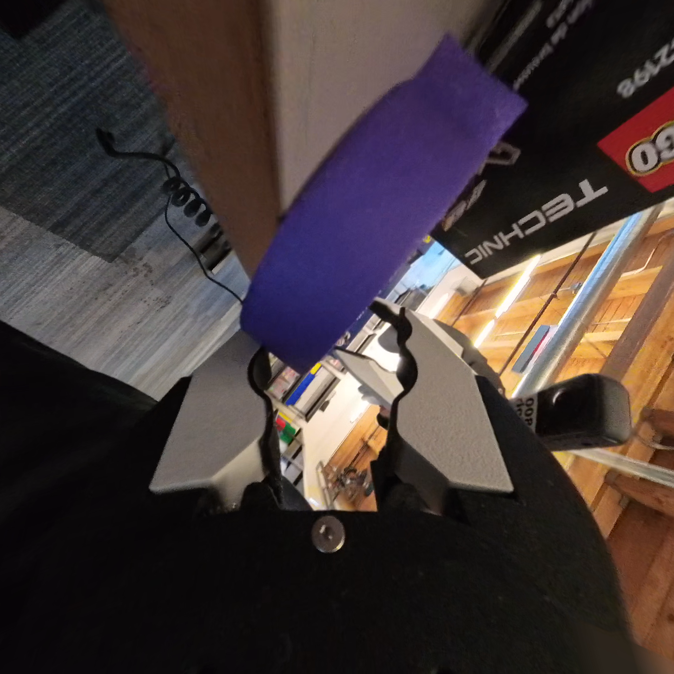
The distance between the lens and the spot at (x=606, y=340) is 3044 mm.
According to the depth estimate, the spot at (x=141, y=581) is 45 mm from the camera.
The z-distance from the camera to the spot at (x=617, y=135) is 99 mm.
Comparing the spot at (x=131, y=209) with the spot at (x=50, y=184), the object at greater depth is the spot at (x=131, y=209).
